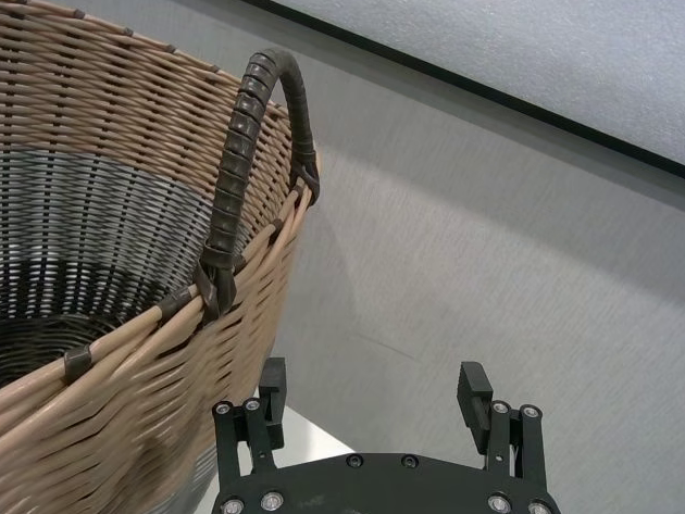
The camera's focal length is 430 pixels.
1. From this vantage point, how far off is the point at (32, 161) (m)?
0.384 meters.
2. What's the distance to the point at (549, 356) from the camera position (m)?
0.565 meters.
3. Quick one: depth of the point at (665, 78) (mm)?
407 millimeters.
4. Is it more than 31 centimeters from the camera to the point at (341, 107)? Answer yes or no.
Yes.
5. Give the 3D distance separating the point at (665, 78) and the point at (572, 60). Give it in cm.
8.7 centimeters.
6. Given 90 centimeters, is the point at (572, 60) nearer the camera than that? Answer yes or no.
Yes.
